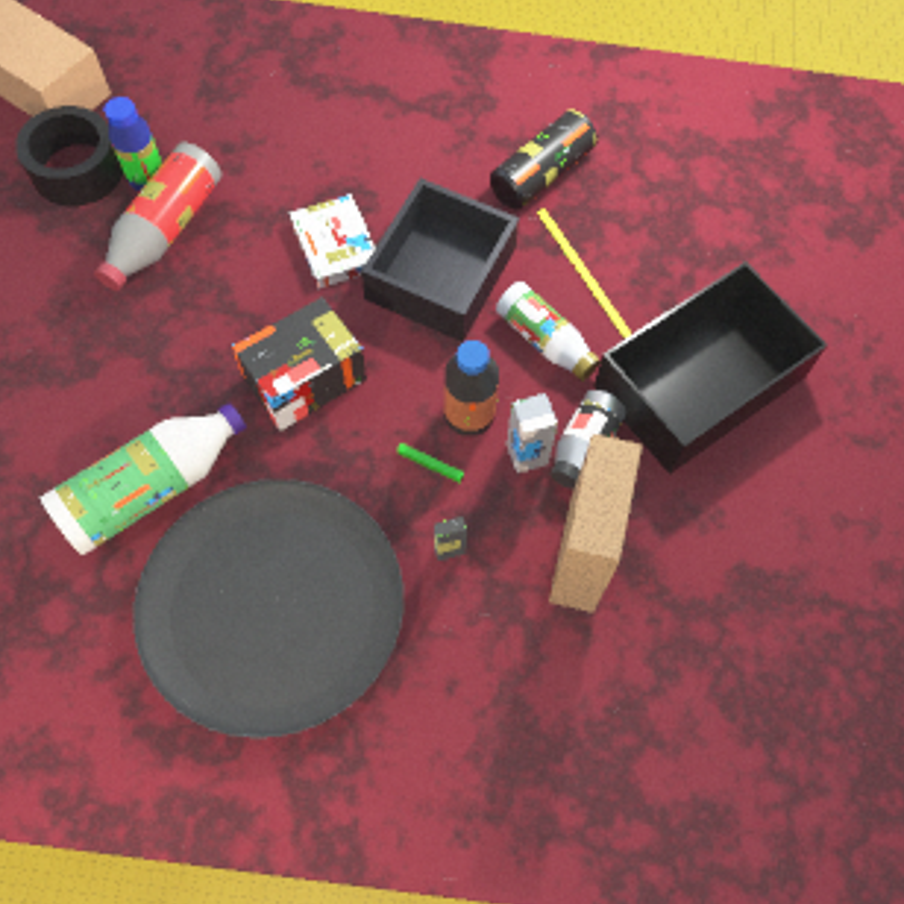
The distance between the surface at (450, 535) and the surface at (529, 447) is 12.2 cm.
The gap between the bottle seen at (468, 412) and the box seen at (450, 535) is 11.6 cm.
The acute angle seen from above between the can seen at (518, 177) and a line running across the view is 45 deg.
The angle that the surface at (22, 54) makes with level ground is 1 deg.
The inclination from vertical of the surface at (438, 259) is 90 deg.
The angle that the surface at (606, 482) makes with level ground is 0 deg.
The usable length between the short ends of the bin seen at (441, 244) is 12.3 cm.
